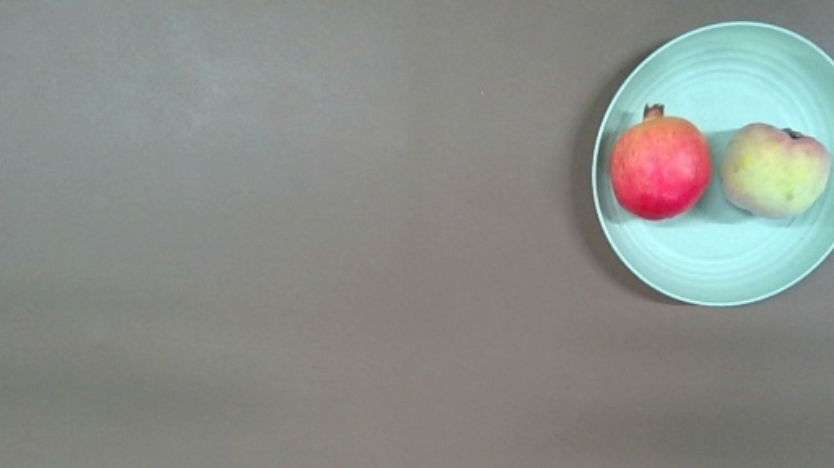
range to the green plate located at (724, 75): 51cm
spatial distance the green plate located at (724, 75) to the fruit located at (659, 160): 12cm
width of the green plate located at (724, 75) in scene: 22cm
